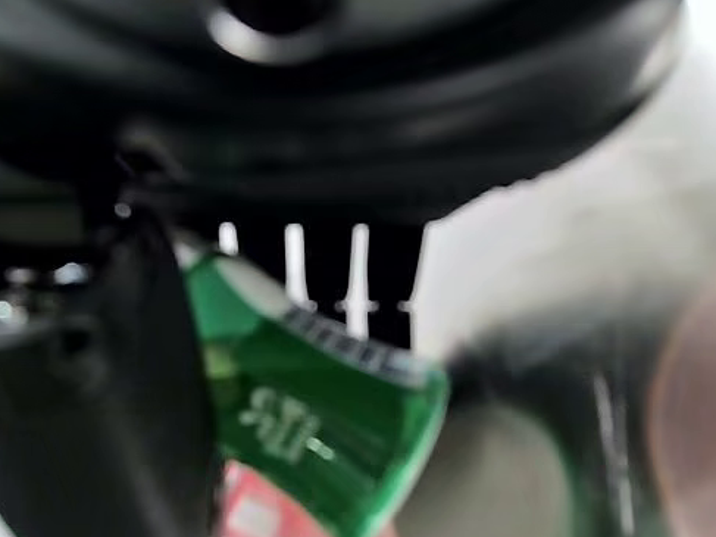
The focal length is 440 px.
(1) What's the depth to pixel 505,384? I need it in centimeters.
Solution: 18.6 cm
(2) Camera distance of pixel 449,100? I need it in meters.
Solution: 0.056 m
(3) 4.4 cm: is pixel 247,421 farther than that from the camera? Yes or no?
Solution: Yes
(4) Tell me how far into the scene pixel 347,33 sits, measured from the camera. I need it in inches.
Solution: 2.0 in
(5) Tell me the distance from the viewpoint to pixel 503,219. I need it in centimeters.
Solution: 24.7 cm
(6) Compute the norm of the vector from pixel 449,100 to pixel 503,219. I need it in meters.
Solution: 0.202 m
